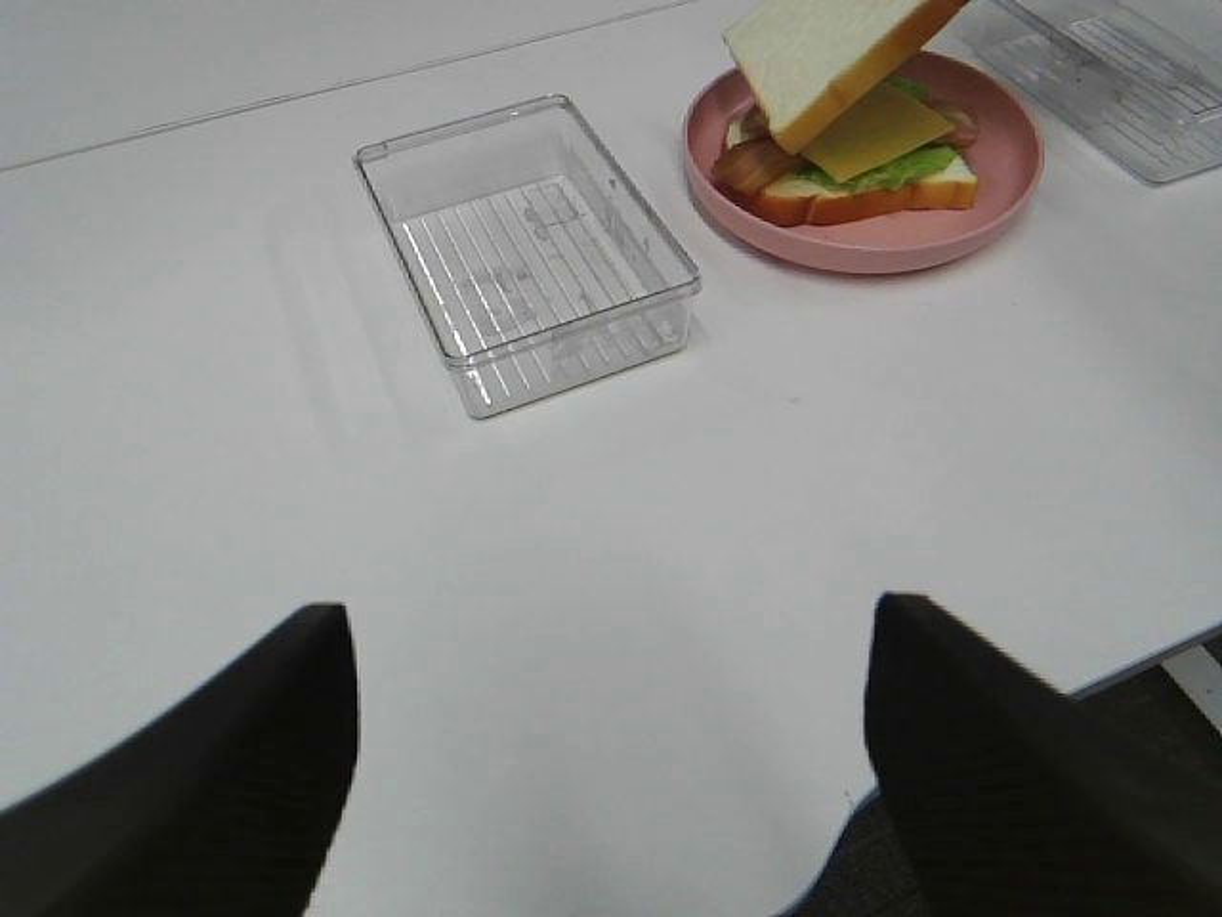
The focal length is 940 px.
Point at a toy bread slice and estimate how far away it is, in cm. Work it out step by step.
Position in the image: (791, 201)
Endpoints: (745, 206), (977, 180)
Apparent size = √((977 - 745)² + (206 - 180)²) = 233 px
Real size ≈ 13.2 cm
Distance = focal length × real size / apparent size = 940 × 13.2 / 233 = 53.3 cm
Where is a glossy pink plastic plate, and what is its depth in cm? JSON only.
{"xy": [913, 239], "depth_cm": 54.0}
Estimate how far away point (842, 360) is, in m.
0.489
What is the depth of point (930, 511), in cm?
42.5
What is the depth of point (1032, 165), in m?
0.544
